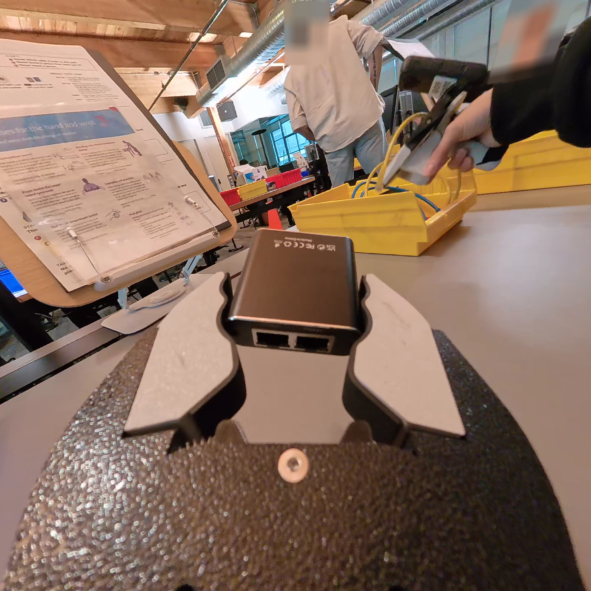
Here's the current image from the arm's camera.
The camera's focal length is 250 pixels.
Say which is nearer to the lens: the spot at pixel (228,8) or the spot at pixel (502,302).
spot at pixel (502,302)
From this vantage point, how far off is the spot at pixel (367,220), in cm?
42.4
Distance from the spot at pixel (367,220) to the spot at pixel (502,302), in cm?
23.5
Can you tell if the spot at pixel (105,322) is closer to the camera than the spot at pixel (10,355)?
yes
